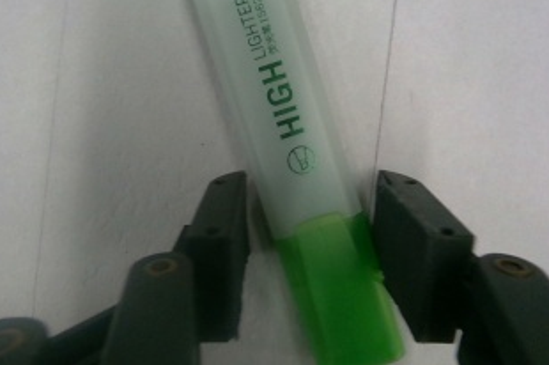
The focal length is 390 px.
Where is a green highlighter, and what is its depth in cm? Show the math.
Pixel: (245, 2)
Edge pixels: (253, 177), (339, 150)
Span in pixels = √((339 − 253)² + (177 − 150)²) = 90 px
True span ≈ 2.3 cm
Depth = focal length × true span ÷ span in pixels = 390 × 2.3 ÷ 90 = 10.0 cm
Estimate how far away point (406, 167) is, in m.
0.110
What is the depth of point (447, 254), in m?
0.067
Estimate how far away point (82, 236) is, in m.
0.111
